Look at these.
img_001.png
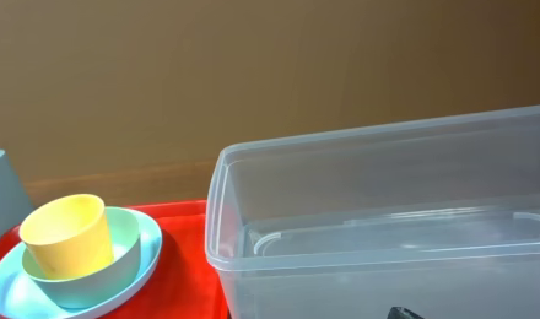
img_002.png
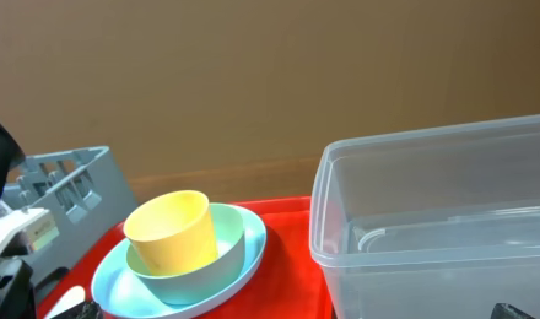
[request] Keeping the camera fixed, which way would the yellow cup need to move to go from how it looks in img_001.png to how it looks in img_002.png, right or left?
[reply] right
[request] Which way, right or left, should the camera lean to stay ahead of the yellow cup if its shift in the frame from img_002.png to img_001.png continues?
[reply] left
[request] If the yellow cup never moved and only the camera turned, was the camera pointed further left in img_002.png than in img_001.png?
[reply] yes
